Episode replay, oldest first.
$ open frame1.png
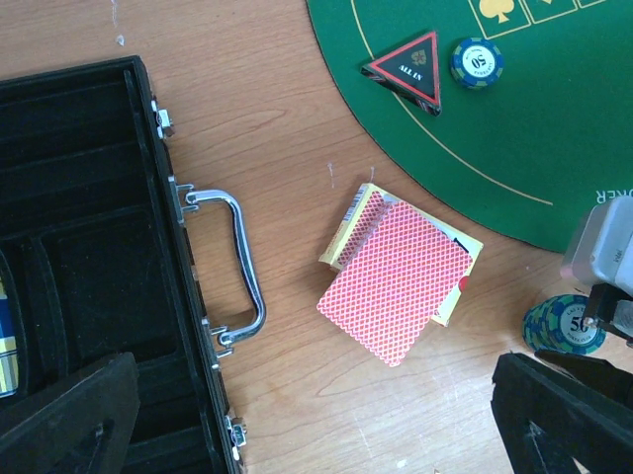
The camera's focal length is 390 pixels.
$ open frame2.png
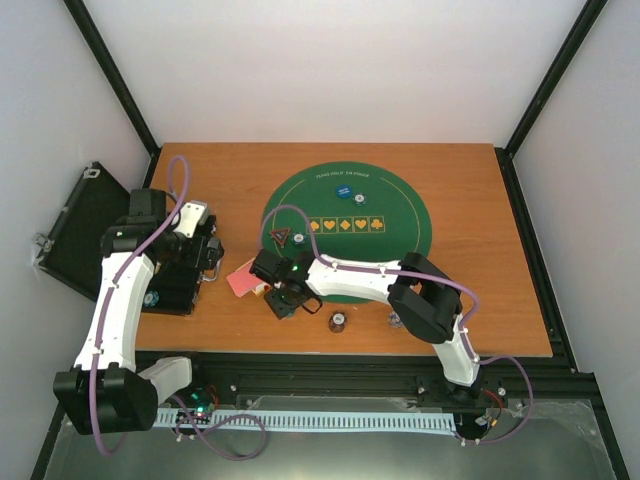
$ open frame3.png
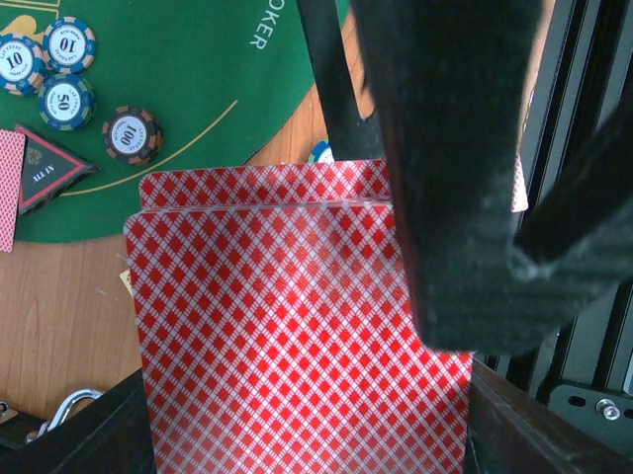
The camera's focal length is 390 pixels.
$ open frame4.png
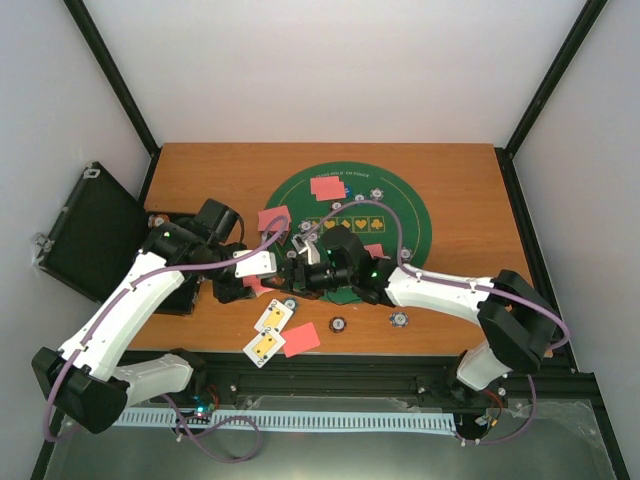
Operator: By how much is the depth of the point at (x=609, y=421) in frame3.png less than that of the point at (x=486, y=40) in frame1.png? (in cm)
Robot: 4.8 centimetres
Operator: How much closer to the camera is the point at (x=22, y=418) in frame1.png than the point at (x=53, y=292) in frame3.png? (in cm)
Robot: 23.4 centimetres
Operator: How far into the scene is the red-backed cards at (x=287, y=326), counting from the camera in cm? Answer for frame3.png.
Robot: 7.1 centimetres
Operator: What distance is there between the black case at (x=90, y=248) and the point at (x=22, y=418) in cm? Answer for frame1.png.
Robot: 22.5 centimetres
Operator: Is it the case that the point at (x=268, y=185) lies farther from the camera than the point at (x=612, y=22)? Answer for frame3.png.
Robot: nope
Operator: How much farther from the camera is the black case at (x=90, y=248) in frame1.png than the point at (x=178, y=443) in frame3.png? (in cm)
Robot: 18.5 centimetres
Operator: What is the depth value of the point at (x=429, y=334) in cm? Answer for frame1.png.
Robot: 28.3 centimetres
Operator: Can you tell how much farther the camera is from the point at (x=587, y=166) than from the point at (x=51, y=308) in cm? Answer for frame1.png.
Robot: 5.8 centimetres
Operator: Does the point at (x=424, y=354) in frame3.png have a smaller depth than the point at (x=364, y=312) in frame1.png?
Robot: yep
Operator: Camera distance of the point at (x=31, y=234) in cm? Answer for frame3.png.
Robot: 29.2 centimetres
